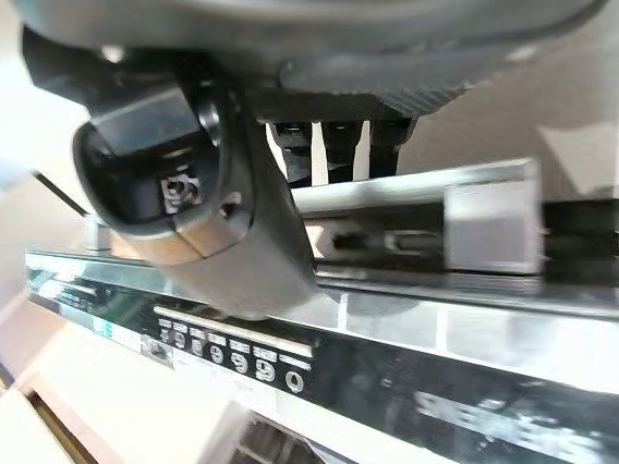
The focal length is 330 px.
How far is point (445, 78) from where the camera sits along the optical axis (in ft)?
0.20

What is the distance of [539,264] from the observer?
80 mm

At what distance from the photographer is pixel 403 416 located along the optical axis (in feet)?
0.28

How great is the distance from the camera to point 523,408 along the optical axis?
69 millimetres

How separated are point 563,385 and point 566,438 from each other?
11 mm

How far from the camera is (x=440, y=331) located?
80mm

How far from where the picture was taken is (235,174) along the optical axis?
5.8cm

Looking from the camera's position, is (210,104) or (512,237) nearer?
(210,104)

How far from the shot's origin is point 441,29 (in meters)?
0.05

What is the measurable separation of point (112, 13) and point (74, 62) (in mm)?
13

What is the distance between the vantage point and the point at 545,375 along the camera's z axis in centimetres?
6.7

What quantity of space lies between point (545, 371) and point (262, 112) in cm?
8.5

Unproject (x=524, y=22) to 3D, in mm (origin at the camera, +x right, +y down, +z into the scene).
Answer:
(33, -32, 51)

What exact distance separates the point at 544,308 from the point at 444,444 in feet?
0.14

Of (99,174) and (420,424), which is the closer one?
(99,174)

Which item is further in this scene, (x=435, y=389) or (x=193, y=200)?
(x=435, y=389)

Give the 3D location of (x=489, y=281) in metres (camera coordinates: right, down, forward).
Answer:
(0.045, 0.012, 0.080)

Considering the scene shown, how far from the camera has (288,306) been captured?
10.2cm

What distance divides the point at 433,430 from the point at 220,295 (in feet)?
0.21

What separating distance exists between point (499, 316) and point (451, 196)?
34 millimetres

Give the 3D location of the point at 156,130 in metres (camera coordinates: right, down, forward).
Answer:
(-0.025, -0.017, 0.056)
